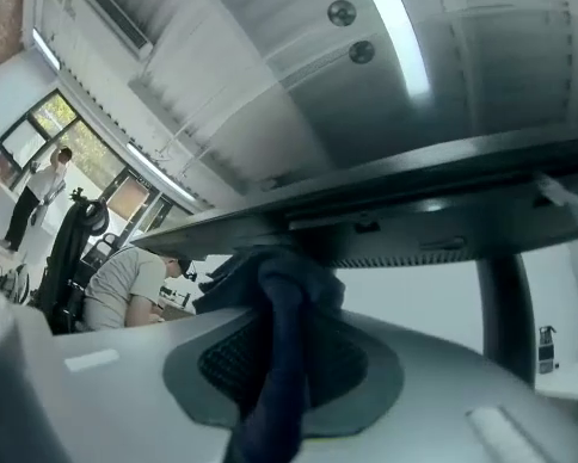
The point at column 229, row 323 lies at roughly 73 millimeters from the camera.
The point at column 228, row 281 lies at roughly 113 millimeters from the camera.
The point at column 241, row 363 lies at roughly 76 millimeters from the camera.
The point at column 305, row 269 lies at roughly 108 millimeters from the camera.
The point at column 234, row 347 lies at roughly 69 millimeters from the camera.
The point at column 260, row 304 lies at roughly 102 millimeters from the camera.
